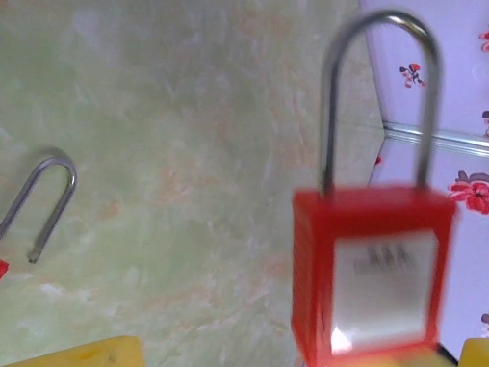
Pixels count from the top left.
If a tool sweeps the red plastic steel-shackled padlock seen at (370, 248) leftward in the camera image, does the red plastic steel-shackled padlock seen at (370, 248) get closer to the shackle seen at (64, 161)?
Yes.
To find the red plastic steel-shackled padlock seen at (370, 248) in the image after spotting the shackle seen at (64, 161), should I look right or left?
Right.
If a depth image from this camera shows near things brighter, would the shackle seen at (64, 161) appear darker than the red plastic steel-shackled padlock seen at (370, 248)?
Yes.
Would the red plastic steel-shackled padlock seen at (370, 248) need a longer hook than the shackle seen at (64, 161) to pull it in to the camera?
No.
